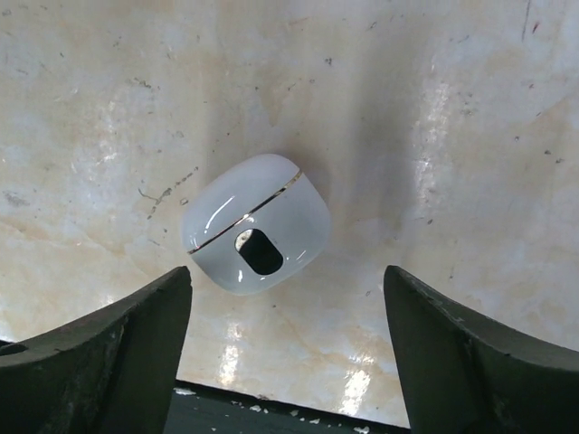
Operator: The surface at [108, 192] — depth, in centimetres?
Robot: From the lens, the surface at [108, 192] is about 16.3 centimetres away.
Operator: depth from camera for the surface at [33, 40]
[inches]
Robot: The camera sees the surface at [33, 40] at a depth of 5.7 inches.
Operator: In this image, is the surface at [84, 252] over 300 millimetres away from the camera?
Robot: No.
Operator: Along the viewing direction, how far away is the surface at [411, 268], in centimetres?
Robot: The camera sees the surface at [411, 268] at a depth of 16.1 centimetres.
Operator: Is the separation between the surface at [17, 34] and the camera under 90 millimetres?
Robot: No.
